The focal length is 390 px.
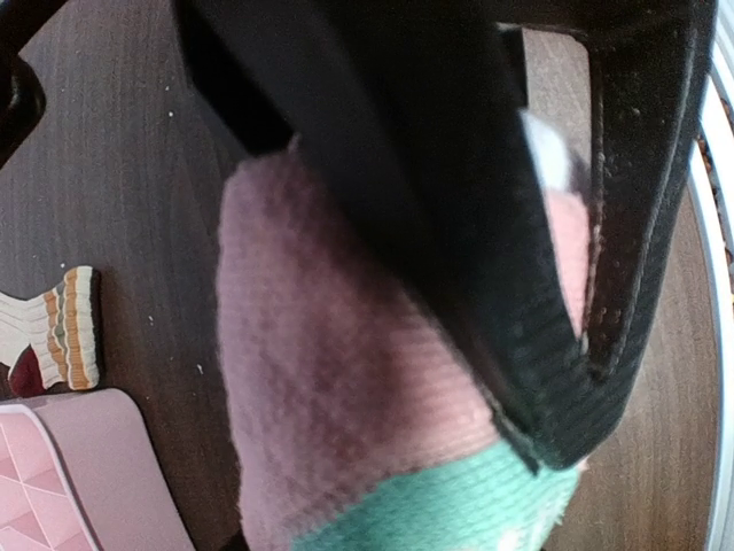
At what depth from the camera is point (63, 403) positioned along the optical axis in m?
0.173

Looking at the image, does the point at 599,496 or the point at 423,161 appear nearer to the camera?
the point at 423,161

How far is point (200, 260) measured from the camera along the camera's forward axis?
205 millimetres

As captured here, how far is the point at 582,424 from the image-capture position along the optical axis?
45mm

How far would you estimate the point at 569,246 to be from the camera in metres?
0.046

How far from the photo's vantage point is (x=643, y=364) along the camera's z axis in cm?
15.9

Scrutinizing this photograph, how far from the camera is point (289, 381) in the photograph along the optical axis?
0.049 metres

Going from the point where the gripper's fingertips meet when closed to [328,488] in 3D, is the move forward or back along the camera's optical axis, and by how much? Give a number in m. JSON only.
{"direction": "back", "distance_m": 0.046}

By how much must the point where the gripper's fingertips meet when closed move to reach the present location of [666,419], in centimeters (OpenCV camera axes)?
(15.2, 1.7, 6.4)

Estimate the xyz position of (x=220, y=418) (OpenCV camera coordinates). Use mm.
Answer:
(-93, 78, 208)

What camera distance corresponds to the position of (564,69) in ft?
0.525

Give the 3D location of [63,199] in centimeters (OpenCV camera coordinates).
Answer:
(-25.0, -7.0, 23.3)

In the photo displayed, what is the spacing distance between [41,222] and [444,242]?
0.364 metres

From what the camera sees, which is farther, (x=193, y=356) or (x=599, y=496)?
(x=193, y=356)

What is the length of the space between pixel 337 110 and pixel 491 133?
1.2 cm

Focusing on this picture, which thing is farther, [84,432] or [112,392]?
[112,392]

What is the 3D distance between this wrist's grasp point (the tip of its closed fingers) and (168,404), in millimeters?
185

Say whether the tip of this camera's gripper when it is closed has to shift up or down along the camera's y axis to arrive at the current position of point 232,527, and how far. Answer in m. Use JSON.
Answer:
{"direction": "down", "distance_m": 0.108}

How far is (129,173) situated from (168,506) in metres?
0.228

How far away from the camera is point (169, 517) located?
0.677 feet

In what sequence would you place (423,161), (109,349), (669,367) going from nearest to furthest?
(423,161) → (669,367) → (109,349)

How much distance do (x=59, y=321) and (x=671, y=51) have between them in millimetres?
347

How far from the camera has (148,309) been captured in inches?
8.47

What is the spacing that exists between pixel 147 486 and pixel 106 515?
43mm

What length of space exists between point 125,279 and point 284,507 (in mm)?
231

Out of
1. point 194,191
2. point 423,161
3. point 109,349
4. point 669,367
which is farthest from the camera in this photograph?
point 109,349

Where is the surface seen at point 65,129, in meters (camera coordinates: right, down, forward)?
(-0.260, -0.132, 0.232)
